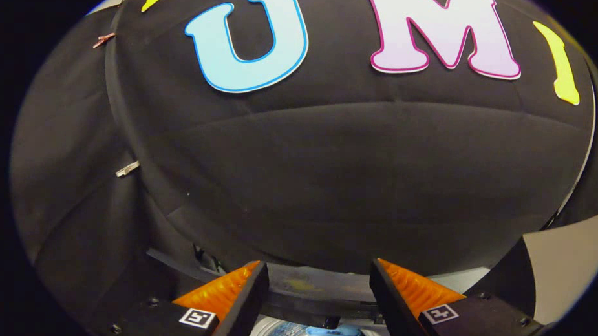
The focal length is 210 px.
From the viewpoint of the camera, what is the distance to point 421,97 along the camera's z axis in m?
0.357

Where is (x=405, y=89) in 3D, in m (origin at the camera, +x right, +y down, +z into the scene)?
(0.210, -0.185, 0.362)

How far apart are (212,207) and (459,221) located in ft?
2.661

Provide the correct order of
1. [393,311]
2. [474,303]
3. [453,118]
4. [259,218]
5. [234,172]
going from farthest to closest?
[259,218], [234,172], [453,118], [393,311], [474,303]

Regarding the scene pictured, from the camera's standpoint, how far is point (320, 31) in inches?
13.73

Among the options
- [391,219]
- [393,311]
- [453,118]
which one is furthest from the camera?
[391,219]

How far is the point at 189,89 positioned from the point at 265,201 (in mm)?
434

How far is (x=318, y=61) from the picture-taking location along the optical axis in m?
0.386

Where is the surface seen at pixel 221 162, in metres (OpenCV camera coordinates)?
(-0.227, -0.023, 0.590)

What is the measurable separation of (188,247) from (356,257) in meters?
0.866

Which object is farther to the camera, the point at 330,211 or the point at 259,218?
the point at 259,218

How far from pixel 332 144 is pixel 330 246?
15.12 inches

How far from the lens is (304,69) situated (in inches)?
15.92

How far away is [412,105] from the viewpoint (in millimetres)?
373

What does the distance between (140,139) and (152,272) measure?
28.76 inches

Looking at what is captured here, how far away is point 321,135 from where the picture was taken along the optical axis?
0.465m

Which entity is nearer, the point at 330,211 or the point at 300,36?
the point at 300,36

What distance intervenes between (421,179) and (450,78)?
27.7 centimetres

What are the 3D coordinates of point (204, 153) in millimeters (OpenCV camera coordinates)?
(-283, -53, 595)

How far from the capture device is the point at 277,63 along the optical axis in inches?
16.18

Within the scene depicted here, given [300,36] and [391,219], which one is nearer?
[300,36]

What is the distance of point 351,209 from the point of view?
1.761 feet

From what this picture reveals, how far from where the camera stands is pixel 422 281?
9.2cm
